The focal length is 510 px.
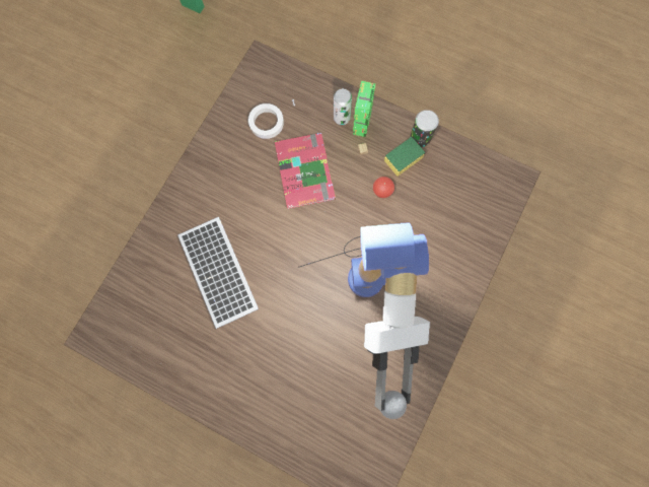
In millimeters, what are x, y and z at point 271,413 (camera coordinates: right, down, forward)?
(-146, 467, 1406)

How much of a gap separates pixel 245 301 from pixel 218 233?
0.719 feet

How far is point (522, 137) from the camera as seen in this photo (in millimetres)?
2379

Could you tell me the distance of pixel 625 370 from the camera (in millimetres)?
2132

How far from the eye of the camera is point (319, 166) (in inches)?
61.17

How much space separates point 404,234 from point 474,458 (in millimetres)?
1546

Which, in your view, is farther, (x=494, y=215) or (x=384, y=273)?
(x=494, y=215)

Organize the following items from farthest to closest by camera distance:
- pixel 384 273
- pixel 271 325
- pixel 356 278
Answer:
pixel 271 325 → pixel 356 278 → pixel 384 273

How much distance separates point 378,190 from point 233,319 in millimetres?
559

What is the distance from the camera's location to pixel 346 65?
2481mm

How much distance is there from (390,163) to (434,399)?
687mm

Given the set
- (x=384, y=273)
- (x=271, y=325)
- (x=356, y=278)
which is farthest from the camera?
(x=271, y=325)

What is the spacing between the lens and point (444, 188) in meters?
1.546

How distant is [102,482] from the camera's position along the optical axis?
81.44 inches

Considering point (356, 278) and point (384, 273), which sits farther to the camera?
point (356, 278)

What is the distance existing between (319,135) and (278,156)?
0.145 meters

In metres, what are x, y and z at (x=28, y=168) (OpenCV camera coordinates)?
(-1.379, -0.348, 2.386)

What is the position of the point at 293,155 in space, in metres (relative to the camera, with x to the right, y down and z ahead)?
(-0.095, -0.268, 1.564)

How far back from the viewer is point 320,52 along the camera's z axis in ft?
8.200

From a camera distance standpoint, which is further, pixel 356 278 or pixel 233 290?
pixel 233 290

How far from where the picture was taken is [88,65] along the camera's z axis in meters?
2.505

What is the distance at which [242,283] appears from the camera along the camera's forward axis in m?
1.476

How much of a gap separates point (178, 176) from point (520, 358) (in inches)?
61.40
